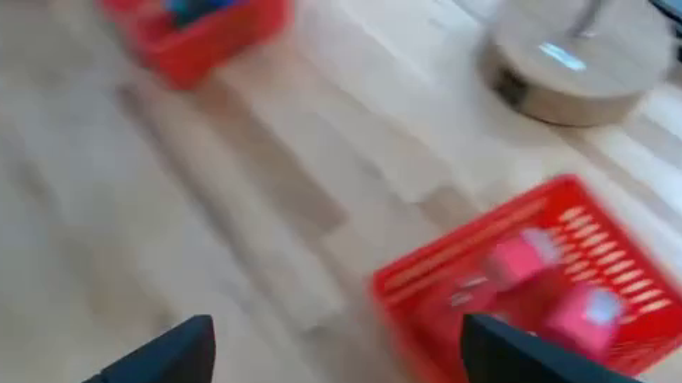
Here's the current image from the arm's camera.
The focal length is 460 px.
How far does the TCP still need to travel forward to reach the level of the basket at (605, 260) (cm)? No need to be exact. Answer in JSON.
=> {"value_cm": 16}
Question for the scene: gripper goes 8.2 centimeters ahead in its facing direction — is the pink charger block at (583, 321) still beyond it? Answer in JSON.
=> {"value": true}
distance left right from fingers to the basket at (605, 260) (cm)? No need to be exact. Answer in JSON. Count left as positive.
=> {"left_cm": -17}
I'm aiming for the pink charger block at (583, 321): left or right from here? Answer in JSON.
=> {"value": "right"}
